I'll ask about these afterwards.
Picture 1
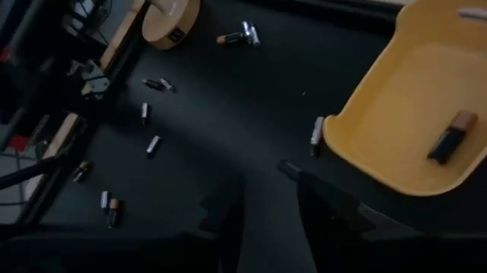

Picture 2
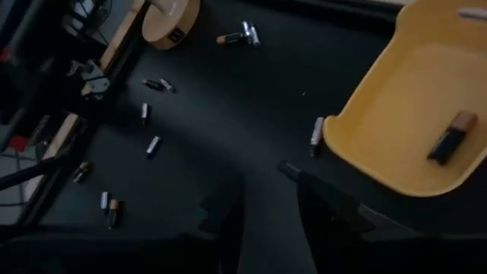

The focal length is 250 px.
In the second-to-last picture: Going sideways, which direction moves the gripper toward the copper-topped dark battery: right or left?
Right.

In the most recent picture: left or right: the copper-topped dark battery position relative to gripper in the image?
Right.

